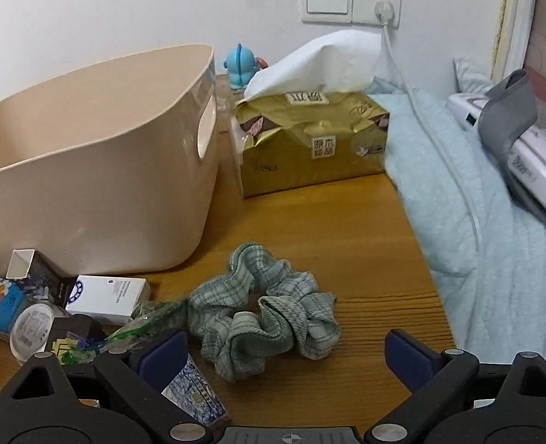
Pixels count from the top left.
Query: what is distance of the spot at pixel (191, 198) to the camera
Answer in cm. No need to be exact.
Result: 22
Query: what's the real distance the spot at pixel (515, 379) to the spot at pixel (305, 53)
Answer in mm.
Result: 271
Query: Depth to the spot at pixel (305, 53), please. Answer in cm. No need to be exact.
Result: 26
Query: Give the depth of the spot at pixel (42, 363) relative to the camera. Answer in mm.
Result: 72
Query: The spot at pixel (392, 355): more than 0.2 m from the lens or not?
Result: Nope.
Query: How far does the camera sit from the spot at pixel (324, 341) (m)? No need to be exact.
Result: 0.17
